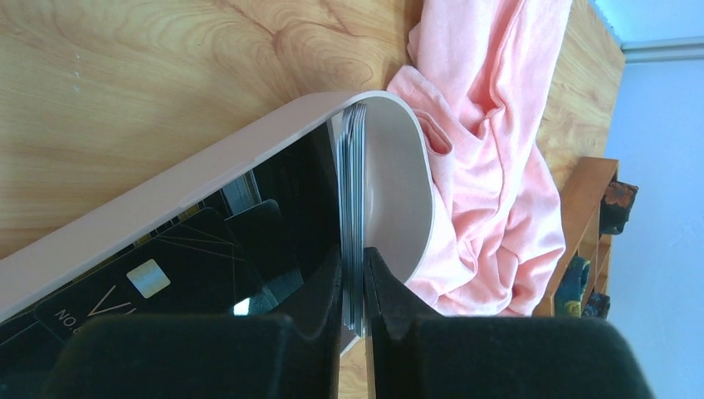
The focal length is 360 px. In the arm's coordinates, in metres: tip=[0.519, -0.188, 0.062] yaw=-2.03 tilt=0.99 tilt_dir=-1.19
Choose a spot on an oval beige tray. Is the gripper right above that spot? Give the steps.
Oval beige tray: at (398, 174)
Going straight down, the gripper lands at: (312, 233)
Offset right in the picture: about 0.042 m
Offset up in the picture: about 0.026 m
Picture right, in the arm's axes = (cos(yaw), sin(yaw)) = (cos(-2.03), sin(-2.03)) = (-0.443, -0.896)
Picture up, in the arm's axes = (-sin(yaw), cos(yaw)) = (0.896, -0.443)
Move = offset right * picture right + offset up * picture up = 0.042 * (-0.443, -0.896) + 0.026 * (0.896, -0.443) = (0.005, -0.049) m
Target = tip + move = (0.519, -0.188) + (0.005, -0.049) = (0.524, -0.237) m
Length of the move = sqrt(0.005^2 + (-0.049)^2) = 0.049 m
Lined up (within 0.02 m)? 0.049 >= 0.02, so no
